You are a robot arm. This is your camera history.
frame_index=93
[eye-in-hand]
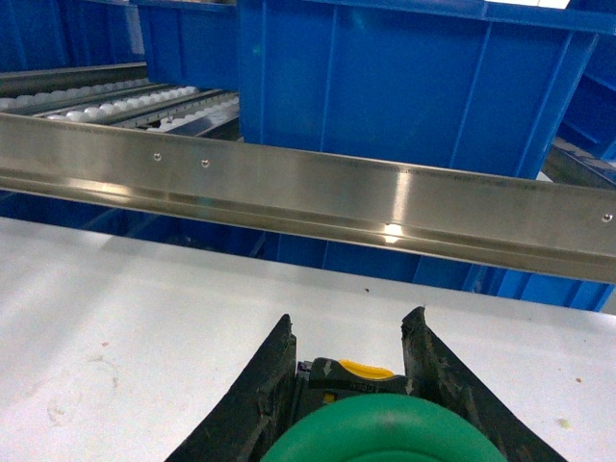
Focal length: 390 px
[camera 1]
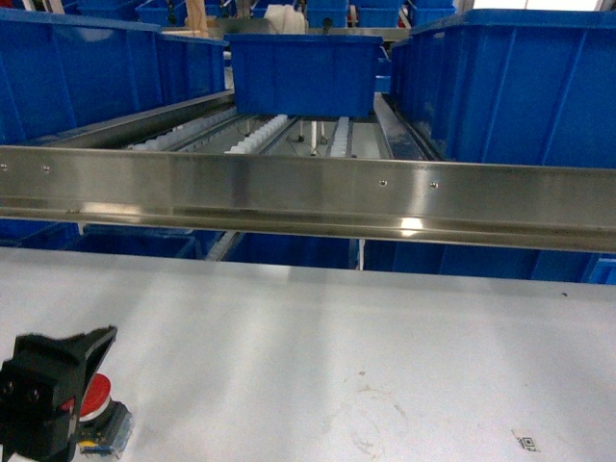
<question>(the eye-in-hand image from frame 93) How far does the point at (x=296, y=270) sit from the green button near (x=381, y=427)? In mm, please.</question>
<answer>Around 455 millimetres</answer>
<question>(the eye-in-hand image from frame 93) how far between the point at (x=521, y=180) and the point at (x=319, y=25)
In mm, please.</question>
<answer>Around 241 millimetres</answer>
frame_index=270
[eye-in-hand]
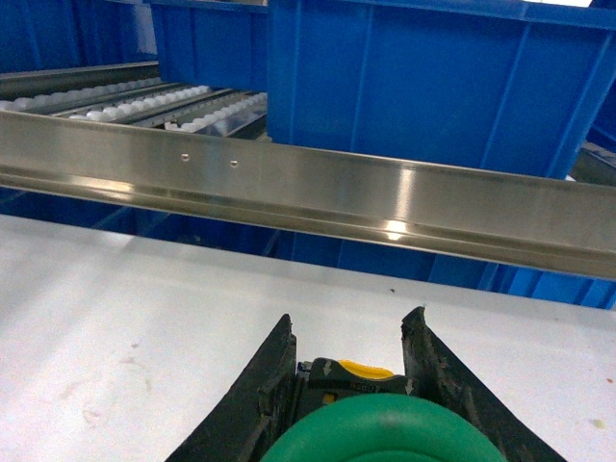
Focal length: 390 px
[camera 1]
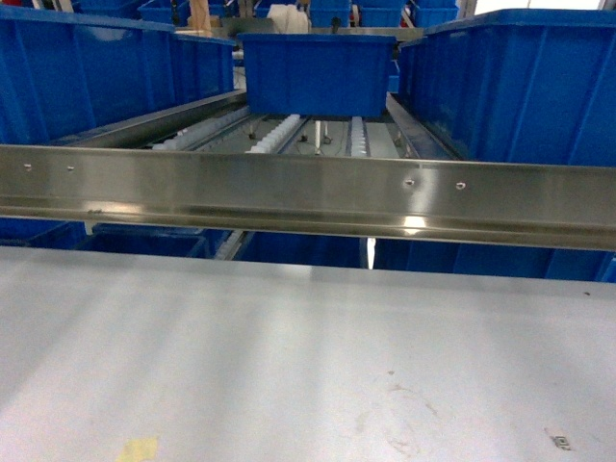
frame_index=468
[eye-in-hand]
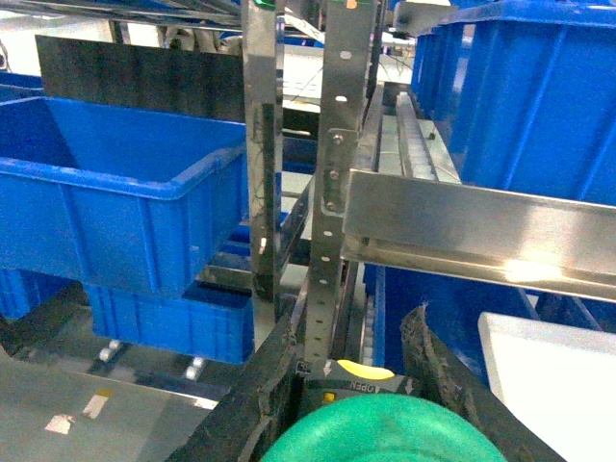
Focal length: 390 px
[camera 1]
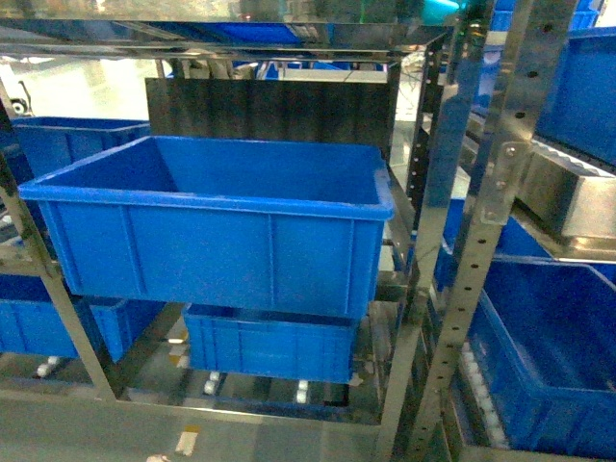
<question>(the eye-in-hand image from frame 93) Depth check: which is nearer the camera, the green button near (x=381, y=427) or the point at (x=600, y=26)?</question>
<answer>The green button near (x=381, y=427)</answer>
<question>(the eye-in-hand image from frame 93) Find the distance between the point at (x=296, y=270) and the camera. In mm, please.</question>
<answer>Around 516 millimetres</answer>
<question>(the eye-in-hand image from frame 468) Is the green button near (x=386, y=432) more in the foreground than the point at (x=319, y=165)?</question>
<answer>Yes</answer>
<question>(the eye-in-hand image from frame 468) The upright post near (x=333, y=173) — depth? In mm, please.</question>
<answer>Around 517 millimetres</answer>
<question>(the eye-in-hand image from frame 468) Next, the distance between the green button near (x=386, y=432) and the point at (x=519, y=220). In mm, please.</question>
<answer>Around 354 millimetres</answer>
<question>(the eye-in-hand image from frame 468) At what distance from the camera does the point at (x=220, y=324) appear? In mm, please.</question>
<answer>Around 886 millimetres</answer>
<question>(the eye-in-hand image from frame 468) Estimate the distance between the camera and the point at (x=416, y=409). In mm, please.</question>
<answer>Around 75 millimetres</answer>
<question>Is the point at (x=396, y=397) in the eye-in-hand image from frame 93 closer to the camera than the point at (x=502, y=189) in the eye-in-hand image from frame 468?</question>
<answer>Yes</answer>
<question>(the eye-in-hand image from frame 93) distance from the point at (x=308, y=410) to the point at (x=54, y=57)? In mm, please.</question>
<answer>Around 1032 millimetres</answer>
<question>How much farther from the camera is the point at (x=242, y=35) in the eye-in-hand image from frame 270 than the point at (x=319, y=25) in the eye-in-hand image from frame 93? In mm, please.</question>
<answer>467 millimetres</answer>
